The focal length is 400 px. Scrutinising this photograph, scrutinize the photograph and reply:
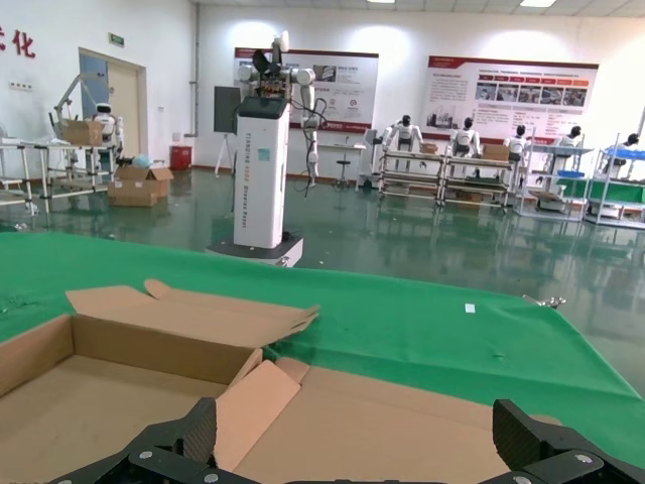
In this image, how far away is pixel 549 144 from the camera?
5634 mm

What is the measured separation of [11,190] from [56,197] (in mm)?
494

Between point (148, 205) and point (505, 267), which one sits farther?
point (148, 205)

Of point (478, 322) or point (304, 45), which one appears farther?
point (304, 45)

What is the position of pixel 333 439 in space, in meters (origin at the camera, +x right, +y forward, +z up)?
(0.008, 0.370, -0.183)

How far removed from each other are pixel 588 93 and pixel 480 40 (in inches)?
69.46

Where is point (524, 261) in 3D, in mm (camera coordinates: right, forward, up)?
(1869, 3673, -162)

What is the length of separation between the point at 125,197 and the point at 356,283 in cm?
476.4

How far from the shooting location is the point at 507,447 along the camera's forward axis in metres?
0.139

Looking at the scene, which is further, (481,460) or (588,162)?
(588,162)

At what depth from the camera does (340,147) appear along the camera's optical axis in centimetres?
649.4

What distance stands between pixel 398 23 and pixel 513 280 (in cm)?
472.5

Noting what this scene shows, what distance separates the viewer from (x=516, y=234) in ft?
14.972

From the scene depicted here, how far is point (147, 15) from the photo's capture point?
5.932 m

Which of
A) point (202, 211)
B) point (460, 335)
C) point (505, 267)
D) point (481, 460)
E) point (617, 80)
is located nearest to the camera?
point (481, 460)

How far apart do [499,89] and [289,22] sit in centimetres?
347.3

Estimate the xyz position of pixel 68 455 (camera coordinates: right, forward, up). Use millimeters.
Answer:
(-222, 338, -183)

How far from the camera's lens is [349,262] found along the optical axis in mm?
3319

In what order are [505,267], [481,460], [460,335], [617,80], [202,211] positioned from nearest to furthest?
[481,460]
[460,335]
[505,267]
[202,211]
[617,80]

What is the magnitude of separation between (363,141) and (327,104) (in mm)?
848

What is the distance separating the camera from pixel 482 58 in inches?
234.25

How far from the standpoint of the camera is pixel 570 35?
18.706 feet

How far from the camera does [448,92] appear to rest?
242.36 inches
